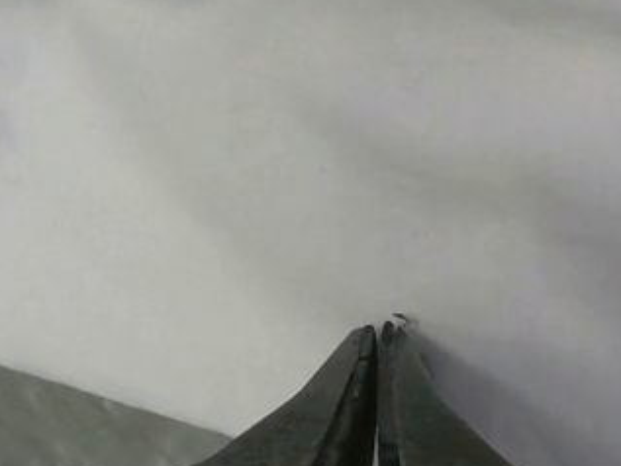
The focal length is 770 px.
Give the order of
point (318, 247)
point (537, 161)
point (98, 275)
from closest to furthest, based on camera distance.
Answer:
1. point (537, 161)
2. point (318, 247)
3. point (98, 275)

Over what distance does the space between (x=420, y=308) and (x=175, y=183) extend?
0.200 ft

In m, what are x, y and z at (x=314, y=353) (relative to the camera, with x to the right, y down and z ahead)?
(0.001, 0.025, 0.159)

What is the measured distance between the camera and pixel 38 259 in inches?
7.54

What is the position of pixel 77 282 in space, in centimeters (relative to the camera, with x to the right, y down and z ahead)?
(-5.4, 1.2, 18.6)

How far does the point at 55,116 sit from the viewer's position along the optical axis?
18.6 cm

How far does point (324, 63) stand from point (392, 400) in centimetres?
7.2

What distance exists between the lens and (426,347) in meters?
0.147

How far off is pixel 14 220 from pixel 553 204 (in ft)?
0.425

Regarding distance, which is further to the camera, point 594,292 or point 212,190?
point 212,190

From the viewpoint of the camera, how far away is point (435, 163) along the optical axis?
0.459 ft

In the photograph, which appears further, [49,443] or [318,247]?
[49,443]

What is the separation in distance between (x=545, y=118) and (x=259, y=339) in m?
0.076

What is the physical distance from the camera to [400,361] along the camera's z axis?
123 mm

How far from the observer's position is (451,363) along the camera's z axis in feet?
0.476

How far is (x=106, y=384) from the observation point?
0.610 feet

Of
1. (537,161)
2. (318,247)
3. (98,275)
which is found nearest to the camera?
(537,161)

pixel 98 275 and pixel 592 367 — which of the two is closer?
pixel 592 367

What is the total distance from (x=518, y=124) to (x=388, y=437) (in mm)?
63

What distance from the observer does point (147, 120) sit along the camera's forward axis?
17.2 cm

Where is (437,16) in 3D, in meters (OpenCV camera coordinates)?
(0.023, -0.039, 0.138)

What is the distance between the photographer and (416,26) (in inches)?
5.54

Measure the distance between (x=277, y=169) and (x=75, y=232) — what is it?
0.056 m
